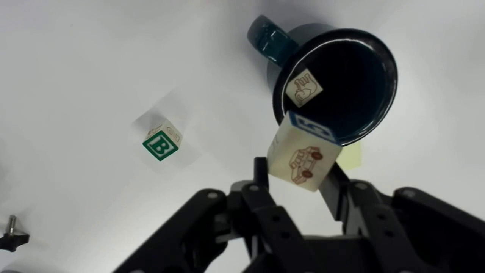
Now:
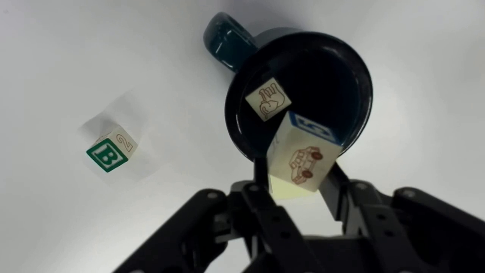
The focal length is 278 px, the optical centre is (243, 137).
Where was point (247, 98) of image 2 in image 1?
[287, 87]
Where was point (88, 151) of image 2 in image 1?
[143, 143]
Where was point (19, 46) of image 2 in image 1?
[83, 54]
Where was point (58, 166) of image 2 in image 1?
[113, 158]
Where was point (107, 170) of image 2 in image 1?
[159, 158]
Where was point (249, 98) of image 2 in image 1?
[287, 87]
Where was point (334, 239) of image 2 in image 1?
on the gripper
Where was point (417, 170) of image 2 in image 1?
[435, 146]
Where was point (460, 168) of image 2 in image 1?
[475, 143]
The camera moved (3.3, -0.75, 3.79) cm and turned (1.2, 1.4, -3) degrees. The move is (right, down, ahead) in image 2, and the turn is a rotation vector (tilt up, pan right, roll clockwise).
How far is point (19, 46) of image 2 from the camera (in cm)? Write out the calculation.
In image 1: (83, 54)
Lens distortion: small
With the camera's turn undone = (83, 54) rotated by (-1.2, -1.4, 3) degrees = (79, 51)
Disparity in x = 79 - 19 = 60 px
Pixels from centre = 79 - 243 = -164 px
Depth = (focal length * move right - pixels from centre * move ahead) / disparity = (278 * 3.3 - (-164) * 3.79) / 60 = (917.4 - (-621.56)) / 60 = 1538.96 / 60 = 25.6 cm
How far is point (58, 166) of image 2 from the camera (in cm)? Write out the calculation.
In image 1: (113, 158)
Lens distortion: small
With the camera's turn undone = (113, 158) rotated by (-1.2, -1.4, 3) degrees = (103, 157)
Disparity in x = 103 - 58 = 45 px
Pixels from centre = 103 - 243 = -140 px
Depth = (focal length * move right - pixels from centre * move ahead) / disparity = (278 * 3.3 - (-140) * 3.79) / 45 = (917.4 - (-530.6)) / 45 = 1448 / 45 = 32.2 cm
